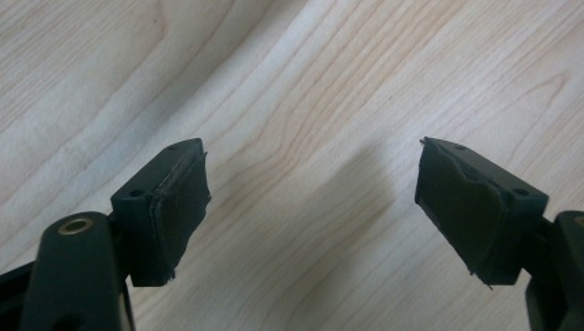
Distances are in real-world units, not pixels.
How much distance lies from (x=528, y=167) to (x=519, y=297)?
52mm

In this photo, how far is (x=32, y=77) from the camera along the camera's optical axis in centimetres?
11.1

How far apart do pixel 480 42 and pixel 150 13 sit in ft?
0.429

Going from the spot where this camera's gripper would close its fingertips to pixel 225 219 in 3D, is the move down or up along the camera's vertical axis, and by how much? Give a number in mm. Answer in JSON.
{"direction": "down", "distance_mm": 25}

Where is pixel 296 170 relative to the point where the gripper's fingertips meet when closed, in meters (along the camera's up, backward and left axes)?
(-0.006, -0.008, 0.003)

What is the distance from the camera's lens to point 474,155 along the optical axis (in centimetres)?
8.4

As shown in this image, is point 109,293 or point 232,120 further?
point 232,120

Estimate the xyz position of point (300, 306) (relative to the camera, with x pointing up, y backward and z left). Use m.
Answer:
(-0.054, -0.114, -0.003)

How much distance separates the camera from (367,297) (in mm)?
116

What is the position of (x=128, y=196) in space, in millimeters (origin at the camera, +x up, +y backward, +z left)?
(-7, -67, 37)

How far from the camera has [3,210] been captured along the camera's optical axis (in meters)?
0.109

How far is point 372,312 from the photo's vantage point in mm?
116

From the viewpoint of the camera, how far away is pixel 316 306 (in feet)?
0.376

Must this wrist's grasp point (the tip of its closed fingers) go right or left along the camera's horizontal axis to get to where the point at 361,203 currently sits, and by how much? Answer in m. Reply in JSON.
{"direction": "right", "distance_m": 0.022}

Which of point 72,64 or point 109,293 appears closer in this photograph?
point 109,293

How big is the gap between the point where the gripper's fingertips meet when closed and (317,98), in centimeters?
2.4

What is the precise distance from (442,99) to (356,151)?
1.61 inches

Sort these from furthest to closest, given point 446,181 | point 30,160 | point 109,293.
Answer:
point 30,160 > point 446,181 > point 109,293

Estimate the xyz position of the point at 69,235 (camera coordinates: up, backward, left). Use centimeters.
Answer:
(-1.5, -6.3, 4.8)

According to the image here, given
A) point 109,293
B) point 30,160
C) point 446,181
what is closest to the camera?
point 109,293

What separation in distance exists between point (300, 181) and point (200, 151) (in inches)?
1.58

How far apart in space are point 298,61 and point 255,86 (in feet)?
0.063

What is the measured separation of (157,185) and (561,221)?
90mm

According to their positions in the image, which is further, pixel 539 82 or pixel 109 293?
pixel 539 82

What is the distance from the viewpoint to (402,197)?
0.384ft

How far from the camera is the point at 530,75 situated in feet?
0.397

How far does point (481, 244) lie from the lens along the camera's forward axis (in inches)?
2.86
